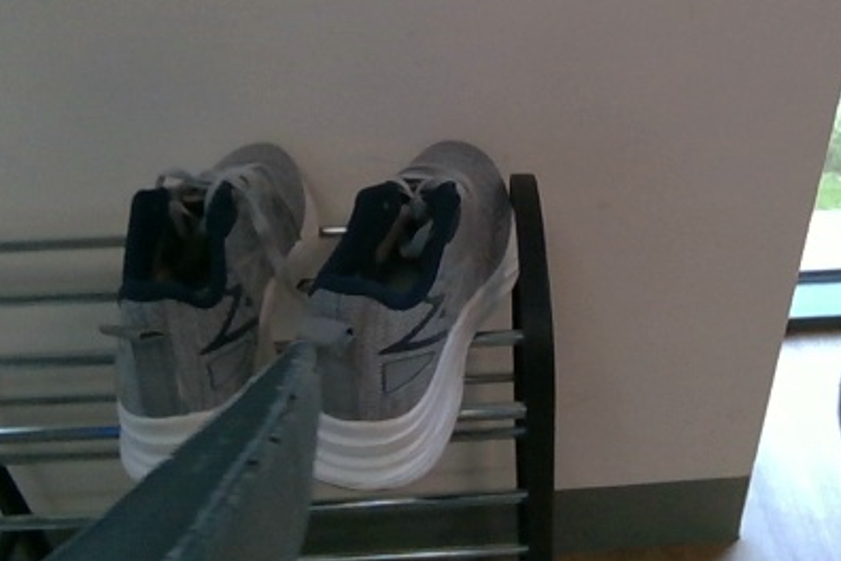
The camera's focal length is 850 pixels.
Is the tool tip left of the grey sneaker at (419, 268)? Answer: no
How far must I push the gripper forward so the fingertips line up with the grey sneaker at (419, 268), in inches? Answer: 11.6
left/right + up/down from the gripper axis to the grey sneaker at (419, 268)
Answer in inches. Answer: left 2.3; down 7.8
